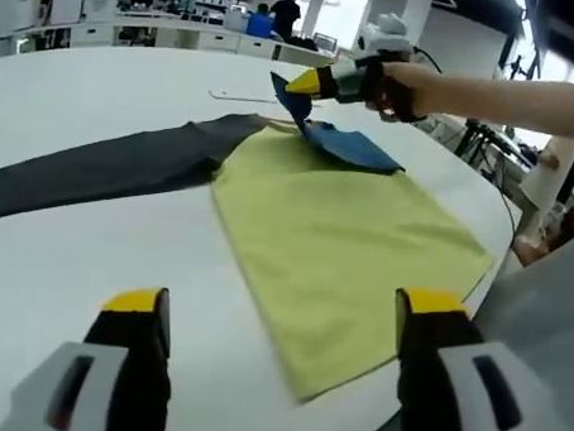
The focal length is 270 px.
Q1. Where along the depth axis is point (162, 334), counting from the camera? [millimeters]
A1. It's roughly 90 millimetres from the lens.

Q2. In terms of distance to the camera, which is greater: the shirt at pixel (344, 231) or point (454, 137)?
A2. The more distant is point (454, 137).

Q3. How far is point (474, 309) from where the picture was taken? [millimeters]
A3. Close to 248 millimetres.

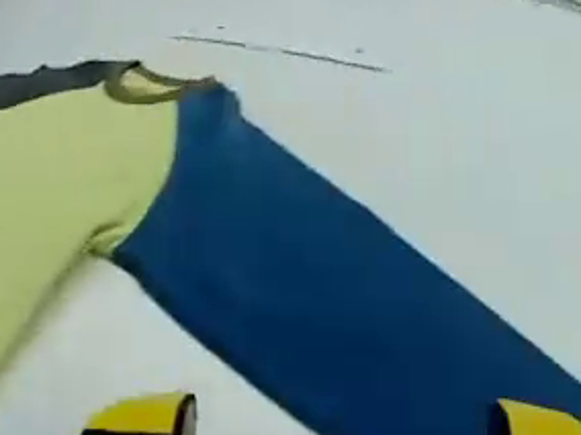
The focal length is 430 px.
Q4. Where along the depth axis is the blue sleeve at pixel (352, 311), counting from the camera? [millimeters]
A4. It's roughly 213 millimetres from the lens.

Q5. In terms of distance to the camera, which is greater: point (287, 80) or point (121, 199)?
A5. The more distant is point (287, 80).

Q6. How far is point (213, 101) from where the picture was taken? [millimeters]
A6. Close to 367 millimetres.

